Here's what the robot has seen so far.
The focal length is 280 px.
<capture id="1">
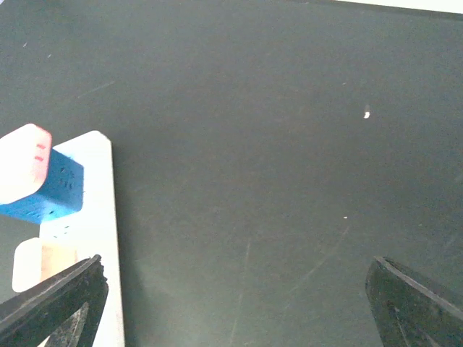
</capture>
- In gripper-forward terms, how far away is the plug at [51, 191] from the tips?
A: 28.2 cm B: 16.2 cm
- B
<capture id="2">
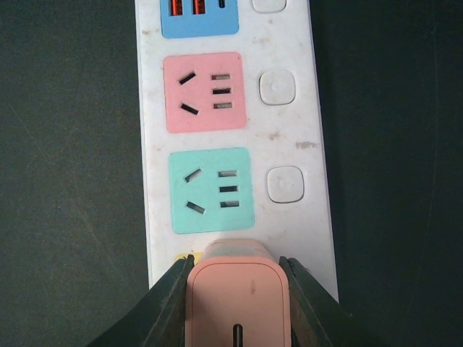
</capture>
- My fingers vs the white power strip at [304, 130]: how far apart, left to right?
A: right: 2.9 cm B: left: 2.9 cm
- A
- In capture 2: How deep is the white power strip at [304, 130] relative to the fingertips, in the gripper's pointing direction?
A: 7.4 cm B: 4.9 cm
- B
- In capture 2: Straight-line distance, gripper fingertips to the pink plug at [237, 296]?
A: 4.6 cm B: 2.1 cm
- B
